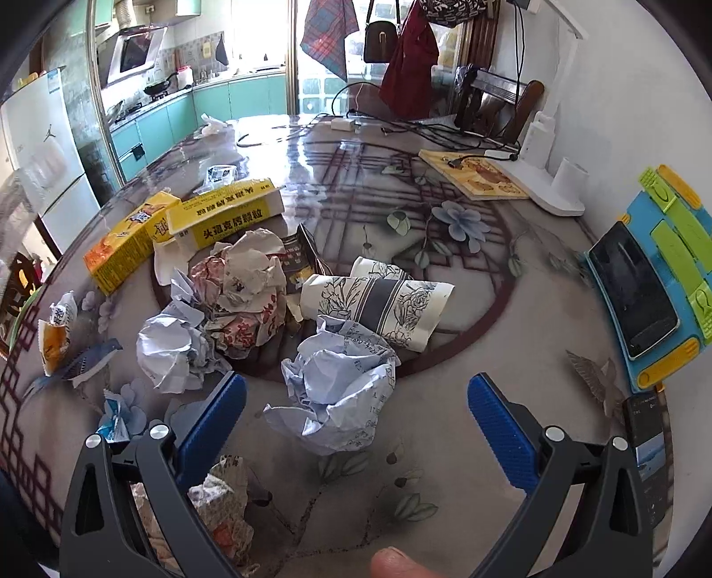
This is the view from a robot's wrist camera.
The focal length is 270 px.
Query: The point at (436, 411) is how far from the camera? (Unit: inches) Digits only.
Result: 6.4
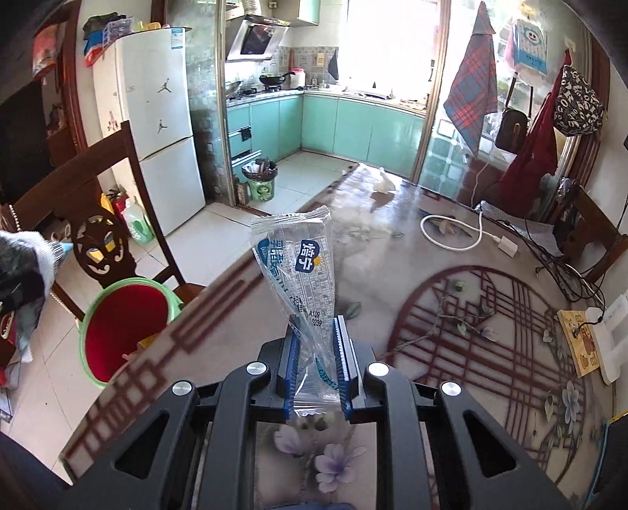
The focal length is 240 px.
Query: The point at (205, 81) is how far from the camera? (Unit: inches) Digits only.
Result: 45.1
